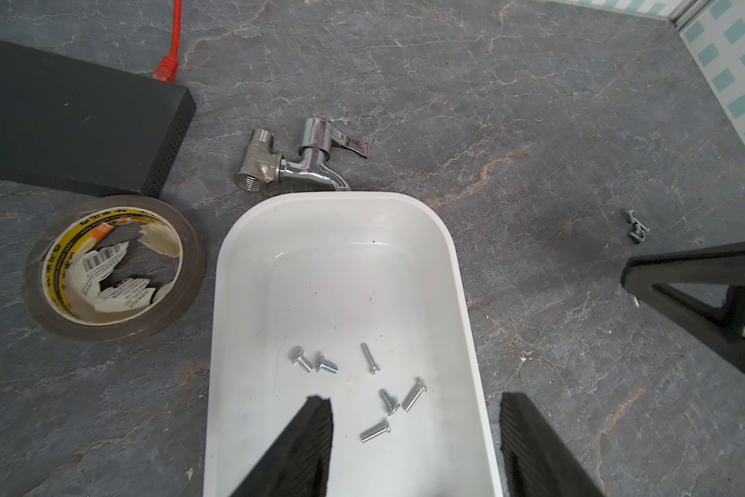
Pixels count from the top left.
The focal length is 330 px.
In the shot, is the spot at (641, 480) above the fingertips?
No.
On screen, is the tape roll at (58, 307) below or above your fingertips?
Above.
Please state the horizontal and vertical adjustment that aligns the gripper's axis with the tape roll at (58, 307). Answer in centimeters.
Left 22.9cm and down 4.9cm.
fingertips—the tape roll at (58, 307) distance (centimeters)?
25.7cm.
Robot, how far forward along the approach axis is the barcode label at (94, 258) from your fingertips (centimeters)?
13.9cm.
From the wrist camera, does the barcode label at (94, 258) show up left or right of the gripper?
Left.
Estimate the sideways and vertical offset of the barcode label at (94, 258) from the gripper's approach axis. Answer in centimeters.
Left 22.9cm and down 3.5cm.
